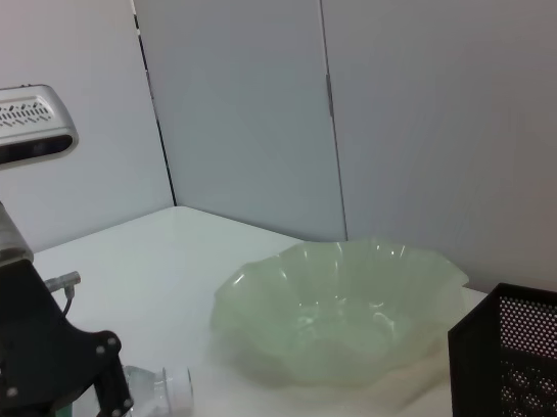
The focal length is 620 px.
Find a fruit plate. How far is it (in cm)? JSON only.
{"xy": [342, 309], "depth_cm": 60.3}
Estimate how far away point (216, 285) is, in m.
0.721
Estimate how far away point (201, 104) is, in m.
0.905
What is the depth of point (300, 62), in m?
0.714
